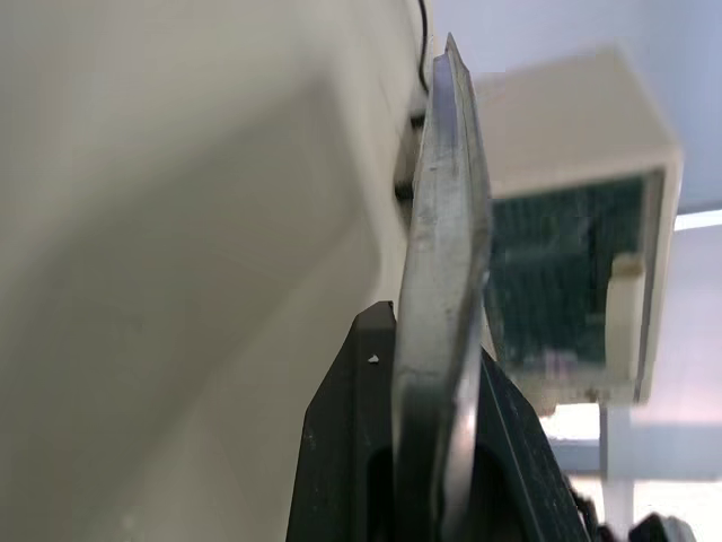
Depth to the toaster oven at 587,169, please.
Roughly 29 centimeters.
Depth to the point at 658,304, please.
Roughly 35 centimeters.
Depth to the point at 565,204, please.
Roughly 32 centimeters.
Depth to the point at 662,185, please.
Roughly 28 centimeters.
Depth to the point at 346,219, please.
Roughly 26 centimeters.
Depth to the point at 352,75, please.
Roughly 30 centimeters.
